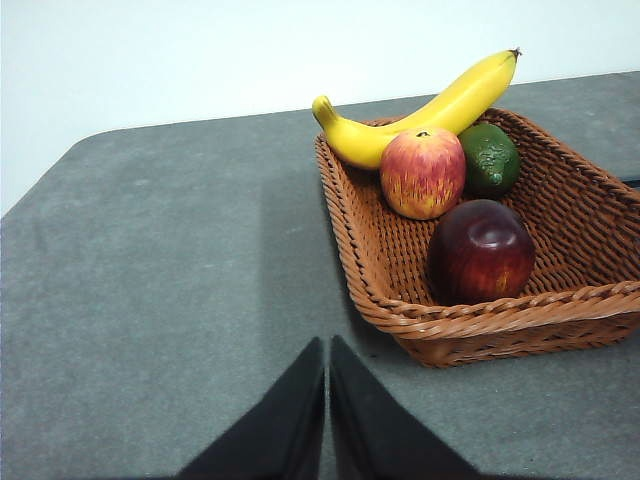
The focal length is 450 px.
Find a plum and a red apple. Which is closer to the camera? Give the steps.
Plum: at (480, 251), depth ≈ 25.7 cm
Red apple: at (422, 173), depth ≈ 34.4 cm
Depths: 25.7 < 34.4
Answer: plum
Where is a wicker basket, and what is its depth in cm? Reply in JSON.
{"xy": [560, 311], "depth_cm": 20.9}
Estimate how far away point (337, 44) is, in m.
0.66
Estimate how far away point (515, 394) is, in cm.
24.5
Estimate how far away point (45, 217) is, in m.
0.46
